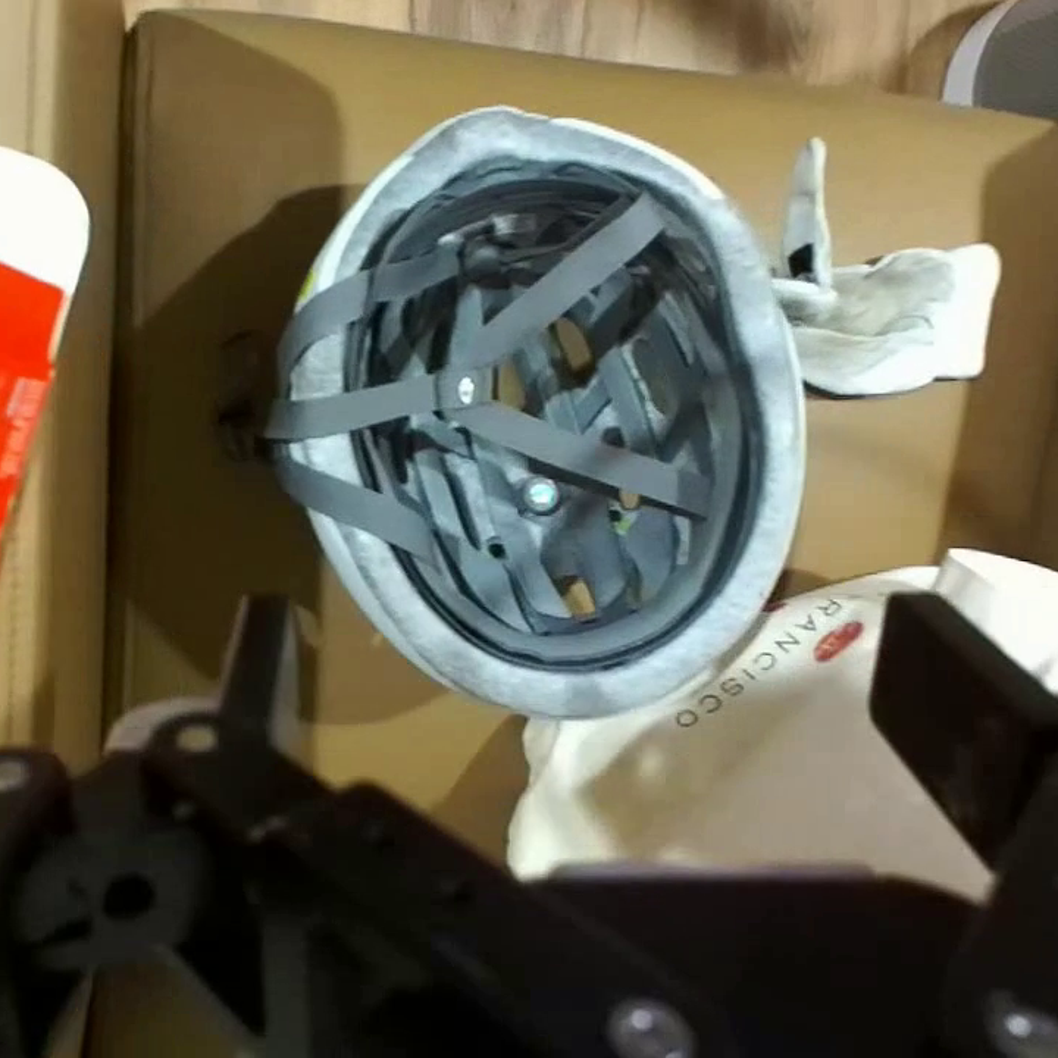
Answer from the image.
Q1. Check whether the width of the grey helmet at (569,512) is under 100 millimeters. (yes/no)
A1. no

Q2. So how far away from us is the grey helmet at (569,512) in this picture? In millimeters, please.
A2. about 508 millimeters

